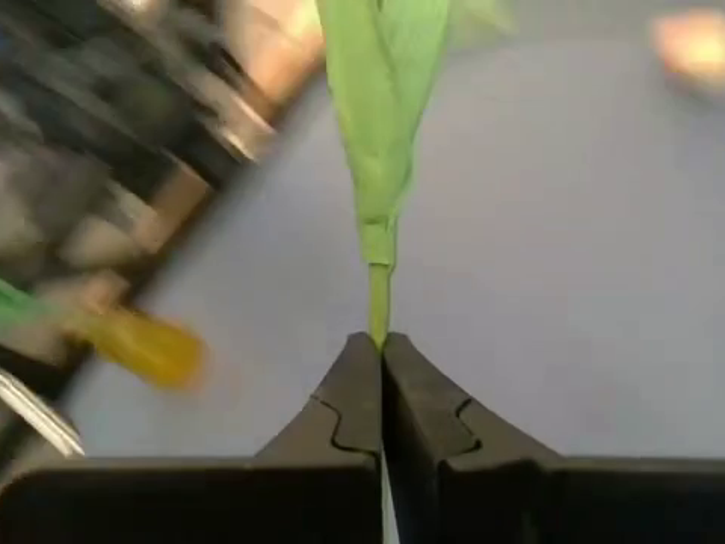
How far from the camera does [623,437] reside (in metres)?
0.272

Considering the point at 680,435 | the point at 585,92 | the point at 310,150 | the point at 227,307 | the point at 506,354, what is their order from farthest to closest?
the point at 310,150 → the point at 227,307 → the point at 585,92 → the point at 506,354 → the point at 680,435

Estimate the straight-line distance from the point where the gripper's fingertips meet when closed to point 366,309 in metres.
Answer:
0.309

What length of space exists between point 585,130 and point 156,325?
1.385ft

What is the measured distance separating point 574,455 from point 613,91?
0.279 metres

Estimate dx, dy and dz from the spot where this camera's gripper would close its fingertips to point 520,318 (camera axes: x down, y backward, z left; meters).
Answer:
(0.012, -0.230, -0.104)

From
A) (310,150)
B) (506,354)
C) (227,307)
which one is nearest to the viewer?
(506,354)

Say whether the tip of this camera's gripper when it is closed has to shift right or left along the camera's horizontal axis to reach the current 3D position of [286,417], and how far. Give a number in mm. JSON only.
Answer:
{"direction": "left", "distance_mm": 69}

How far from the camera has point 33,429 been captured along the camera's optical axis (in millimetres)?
631

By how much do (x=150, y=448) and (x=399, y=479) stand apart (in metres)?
0.483

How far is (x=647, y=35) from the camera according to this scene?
1.307 feet

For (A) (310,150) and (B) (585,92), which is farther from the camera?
(A) (310,150)

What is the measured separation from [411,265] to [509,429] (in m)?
0.352

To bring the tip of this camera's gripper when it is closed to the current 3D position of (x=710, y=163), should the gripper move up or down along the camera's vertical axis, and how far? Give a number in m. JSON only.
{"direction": "up", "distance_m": 0.088}

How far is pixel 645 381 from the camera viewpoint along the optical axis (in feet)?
0.919

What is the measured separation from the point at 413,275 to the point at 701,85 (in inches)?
9.54

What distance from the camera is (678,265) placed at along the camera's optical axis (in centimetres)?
30.1

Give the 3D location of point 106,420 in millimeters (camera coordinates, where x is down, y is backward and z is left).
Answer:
(176, -551, 303)

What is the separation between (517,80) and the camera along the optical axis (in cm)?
45.5

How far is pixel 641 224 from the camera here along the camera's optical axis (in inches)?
12.84

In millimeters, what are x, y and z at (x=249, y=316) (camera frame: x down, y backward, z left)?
(46, -500, 118)

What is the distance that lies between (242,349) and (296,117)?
1.090ft

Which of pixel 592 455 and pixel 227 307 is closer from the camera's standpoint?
pixel 592 455

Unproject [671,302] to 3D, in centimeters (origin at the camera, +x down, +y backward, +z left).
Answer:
(1.8, -29.3, -18.0)

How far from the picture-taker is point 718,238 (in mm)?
297

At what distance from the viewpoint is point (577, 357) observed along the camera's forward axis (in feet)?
1.005

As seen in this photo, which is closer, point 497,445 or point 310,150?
point 497,445
